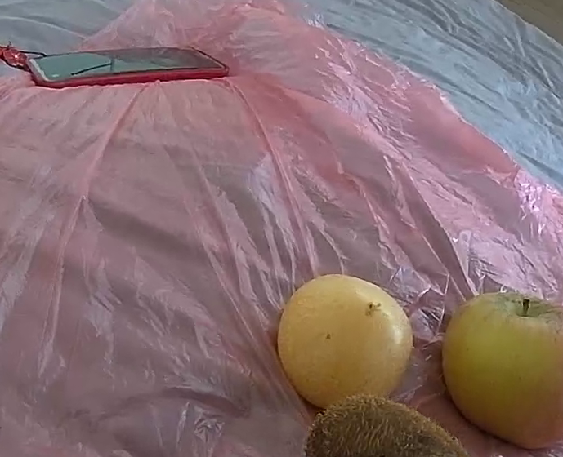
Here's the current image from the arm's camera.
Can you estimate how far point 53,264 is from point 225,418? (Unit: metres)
0.088 m

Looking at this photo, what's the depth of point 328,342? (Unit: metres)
0.167 m

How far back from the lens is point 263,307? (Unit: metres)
0.196 m

